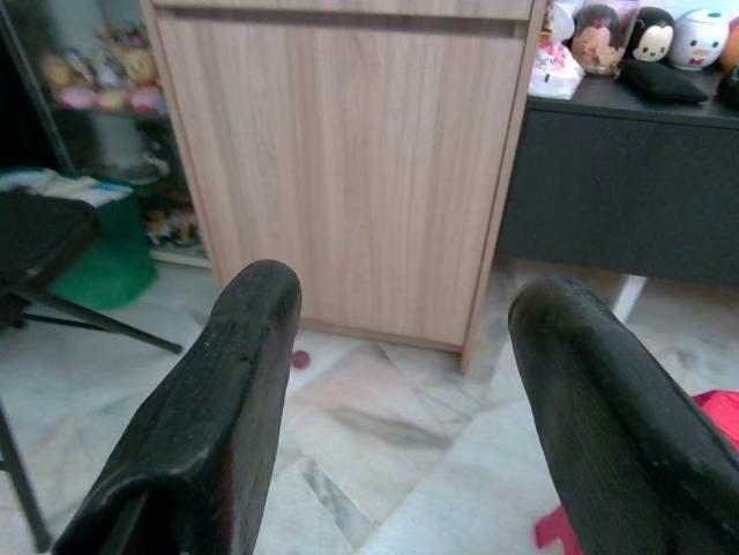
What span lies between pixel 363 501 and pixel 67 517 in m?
0.478

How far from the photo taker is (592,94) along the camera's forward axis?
0.834 meters

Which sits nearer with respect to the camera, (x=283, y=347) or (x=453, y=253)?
(x=283, y=347)

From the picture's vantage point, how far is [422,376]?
1022 millimetres

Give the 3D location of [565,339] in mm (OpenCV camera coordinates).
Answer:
(33, 11, 80)

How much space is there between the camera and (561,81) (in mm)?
783

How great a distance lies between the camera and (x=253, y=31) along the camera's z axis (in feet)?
2.173

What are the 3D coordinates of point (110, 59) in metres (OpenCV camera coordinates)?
(-0.648, -0.538, 1.167)

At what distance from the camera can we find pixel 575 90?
840 millimetres

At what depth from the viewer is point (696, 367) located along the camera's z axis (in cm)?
108.1

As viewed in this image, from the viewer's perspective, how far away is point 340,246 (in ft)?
2.882

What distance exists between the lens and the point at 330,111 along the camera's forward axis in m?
0.715

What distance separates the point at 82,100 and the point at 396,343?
930 millimetres

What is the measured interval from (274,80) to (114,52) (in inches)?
28.78

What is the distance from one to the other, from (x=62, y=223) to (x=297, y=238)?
1.278ft

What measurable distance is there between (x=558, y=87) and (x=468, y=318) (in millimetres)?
439

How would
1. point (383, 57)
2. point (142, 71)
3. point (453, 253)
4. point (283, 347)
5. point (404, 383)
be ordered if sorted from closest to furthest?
point (283, 347) < point (383, 57) < point (453, 253) < point (404, 383) < point (142, 71)

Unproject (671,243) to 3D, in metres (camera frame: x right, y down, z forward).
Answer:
(0.583, -0.063, 0.909)

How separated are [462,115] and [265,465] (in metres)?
0.669

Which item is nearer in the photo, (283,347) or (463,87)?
(283,347)

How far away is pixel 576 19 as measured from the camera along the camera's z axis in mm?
930

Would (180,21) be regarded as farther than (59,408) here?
No

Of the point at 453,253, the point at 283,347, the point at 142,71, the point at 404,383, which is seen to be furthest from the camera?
the point at 142,71
